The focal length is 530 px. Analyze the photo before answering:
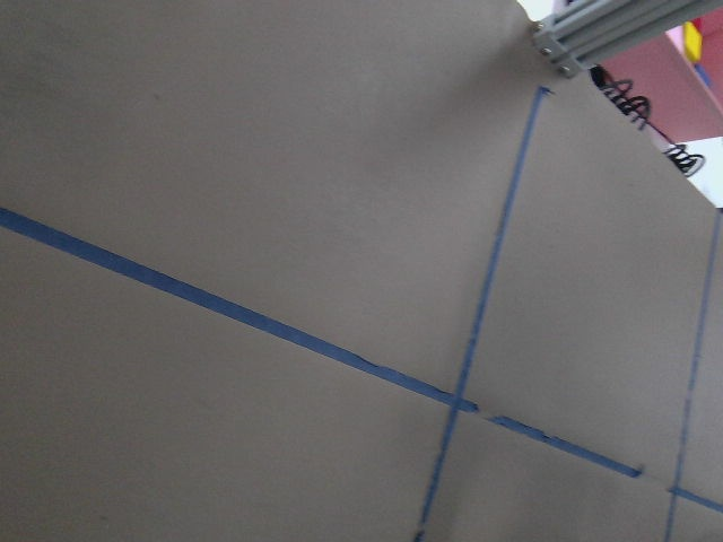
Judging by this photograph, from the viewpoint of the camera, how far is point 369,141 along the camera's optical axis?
1.341ft

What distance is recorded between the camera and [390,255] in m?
0.406

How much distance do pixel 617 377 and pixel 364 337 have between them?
0.292 metres

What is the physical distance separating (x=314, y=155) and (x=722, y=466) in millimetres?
585

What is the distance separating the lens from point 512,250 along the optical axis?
0.470 m

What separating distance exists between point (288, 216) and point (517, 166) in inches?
9.25

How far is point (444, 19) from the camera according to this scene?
459mm

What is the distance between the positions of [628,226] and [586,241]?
0.071 meters

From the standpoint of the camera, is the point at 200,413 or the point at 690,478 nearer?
the point at 200,413

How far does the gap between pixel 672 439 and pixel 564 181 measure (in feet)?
0.991

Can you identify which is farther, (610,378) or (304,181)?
(610,378)

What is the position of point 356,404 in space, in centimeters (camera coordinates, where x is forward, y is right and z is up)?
(37.8, -0.4, -9.4)

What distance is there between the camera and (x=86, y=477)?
11.49 inches

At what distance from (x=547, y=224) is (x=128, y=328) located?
37.2cm

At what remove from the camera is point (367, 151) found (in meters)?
0.407

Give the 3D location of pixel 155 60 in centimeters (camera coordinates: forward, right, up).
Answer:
(33.6, -13.2, 13.7)

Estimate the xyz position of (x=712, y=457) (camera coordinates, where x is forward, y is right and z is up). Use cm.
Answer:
(59.1, 39.6, -20.8)

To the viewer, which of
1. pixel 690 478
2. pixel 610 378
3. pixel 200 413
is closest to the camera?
pixel 200 413

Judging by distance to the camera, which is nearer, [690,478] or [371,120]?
[371,120]

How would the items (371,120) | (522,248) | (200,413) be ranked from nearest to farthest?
(200,413) < (371,120) < (522,248)

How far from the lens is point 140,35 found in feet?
1.091

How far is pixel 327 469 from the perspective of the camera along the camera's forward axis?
0.362 metres

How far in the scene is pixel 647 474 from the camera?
0.532 meters
